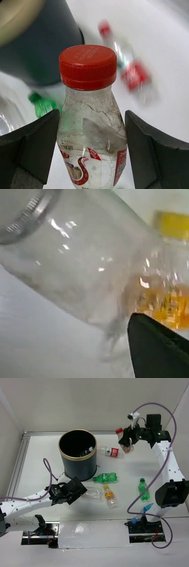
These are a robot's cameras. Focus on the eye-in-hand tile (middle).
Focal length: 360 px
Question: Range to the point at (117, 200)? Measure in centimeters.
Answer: ~27.1cm.

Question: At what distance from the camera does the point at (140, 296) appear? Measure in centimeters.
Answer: ~28.0cm.

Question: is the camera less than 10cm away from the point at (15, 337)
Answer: No.

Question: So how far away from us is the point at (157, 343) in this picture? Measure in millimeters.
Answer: ~114mm.

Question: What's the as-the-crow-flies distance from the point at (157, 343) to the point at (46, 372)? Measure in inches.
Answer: ~8.1in.

